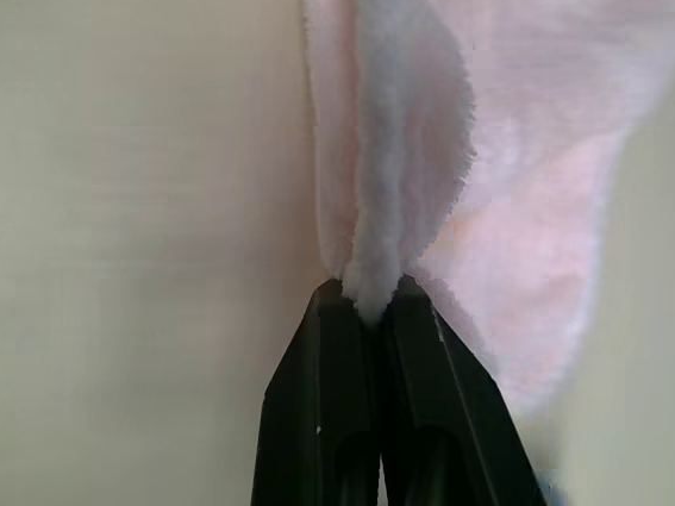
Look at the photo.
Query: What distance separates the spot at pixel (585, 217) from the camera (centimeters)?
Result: That's 14.7 centimeters.
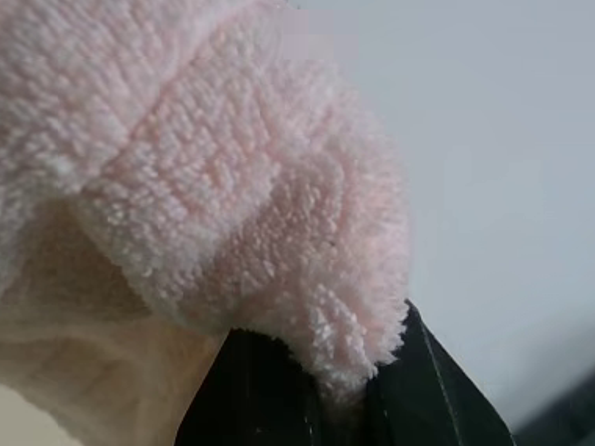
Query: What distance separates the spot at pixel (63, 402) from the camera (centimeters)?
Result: That's 11.2 centimeters.
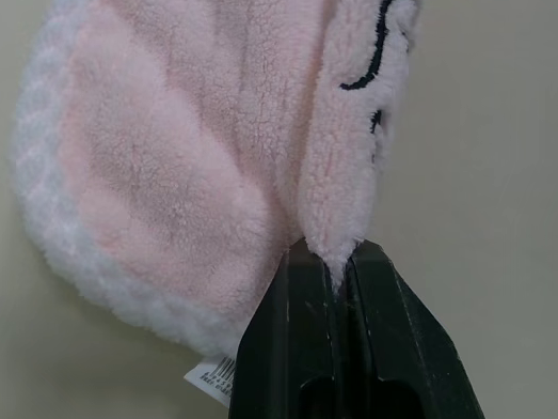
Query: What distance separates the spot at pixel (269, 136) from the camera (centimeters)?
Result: That's 9.2 centimeters.
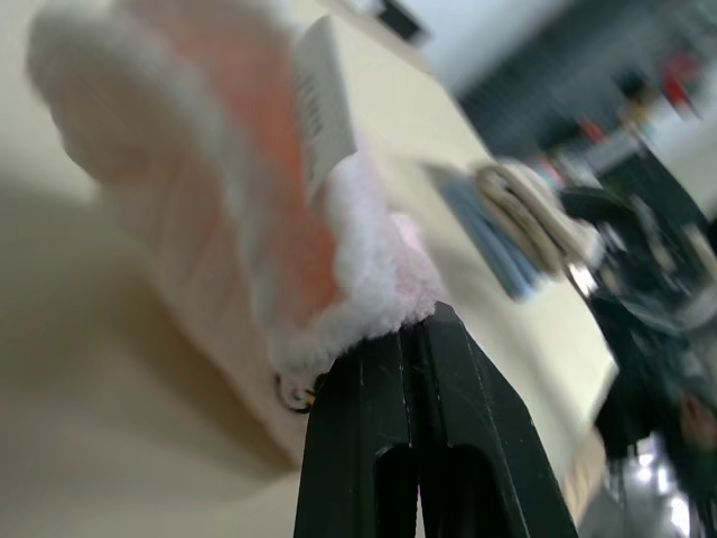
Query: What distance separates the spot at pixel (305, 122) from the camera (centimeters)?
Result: That's 7.9 centimeters.
